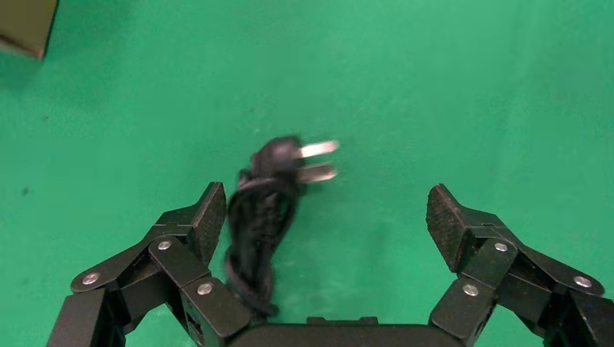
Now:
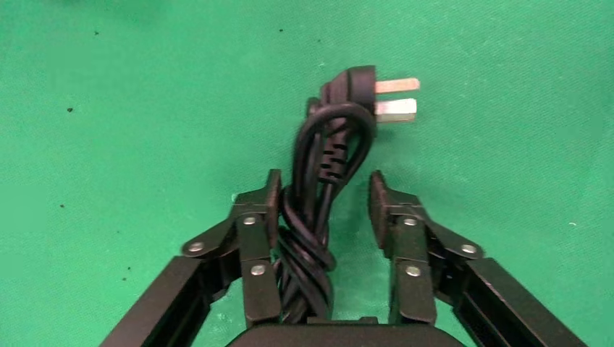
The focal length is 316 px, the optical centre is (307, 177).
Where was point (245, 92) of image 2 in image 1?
[190, 160]
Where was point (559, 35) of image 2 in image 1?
[451, 92]
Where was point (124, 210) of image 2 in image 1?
hidden
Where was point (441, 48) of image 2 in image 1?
[357, 109]
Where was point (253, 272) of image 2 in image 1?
on the gripper
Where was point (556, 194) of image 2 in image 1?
hidden
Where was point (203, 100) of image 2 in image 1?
[152, 170]
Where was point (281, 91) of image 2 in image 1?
[222, 156]
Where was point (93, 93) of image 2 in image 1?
[47, 172]
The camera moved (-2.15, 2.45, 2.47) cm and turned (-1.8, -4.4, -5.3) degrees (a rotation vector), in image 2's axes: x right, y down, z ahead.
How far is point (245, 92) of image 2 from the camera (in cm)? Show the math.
Same point in image 1: (190, 160)
Lens distortion: small
With the camera's turn undone = (190, 160) rotated by (1.8, 4.4, 5.3) degrees = (219, 141)
Disparity in y = 141 − 92 = 49 px
Pixels from centre = 141 − 177 = -36 px
Depth = (focal length × move down − pixels from centre × move ahead) ÷ disparity = (316 × 2.45 − (-36) × 2.47) ÷ 49 = (774.2 − (-88.92)) ÷ 49 = 863.12 ÷ 49 = 17.6 cm
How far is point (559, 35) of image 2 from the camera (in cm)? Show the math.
Same point in image 1: (451, 92)
Lens distortion: small
With the camera's turn undone = (451, 92) rotated by (1.8, 4.4, 5.3) degrees = (491, 93)
Disparity in x = 491 − 559 = -68 px
Pixels from centre = 491 − 307 = 184 px
Depth = (focal length × move right − pixels from centre × move ahead) ÷ disparity = (316 × (-2.15) − 184 × 2.47) ÷ (-68) = (-679.4 − 454.48) ÷ (-68) = -1133.88 ÷ (-68) = 16.7 cm
